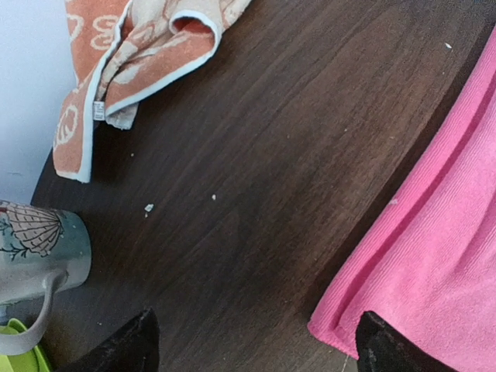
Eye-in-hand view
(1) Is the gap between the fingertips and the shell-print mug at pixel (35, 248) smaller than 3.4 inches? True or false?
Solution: false
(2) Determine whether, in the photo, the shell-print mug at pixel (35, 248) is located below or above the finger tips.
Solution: above
